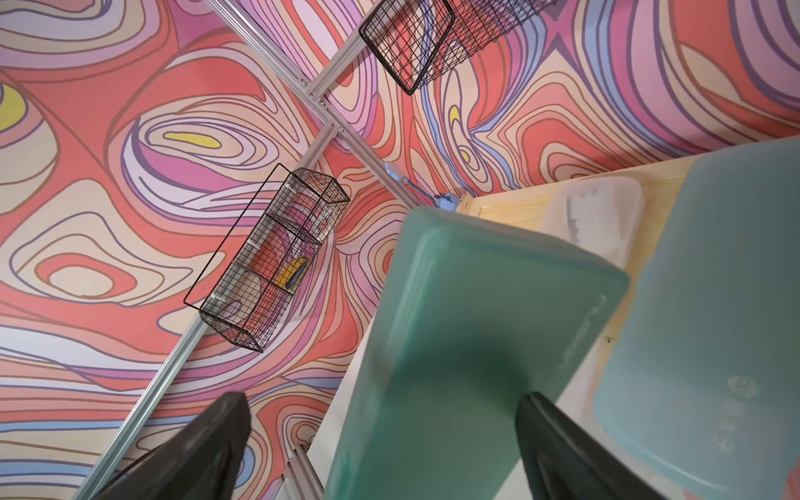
Input: Compared with the jaws, is the teal case at pixel (x=713, y=303) on the left or the right?
Output: Right.
Input: How much approach distance remains between the fingertips and the teal case at pixel (x=713, y=303)?
Output: Approx. 8 cm.
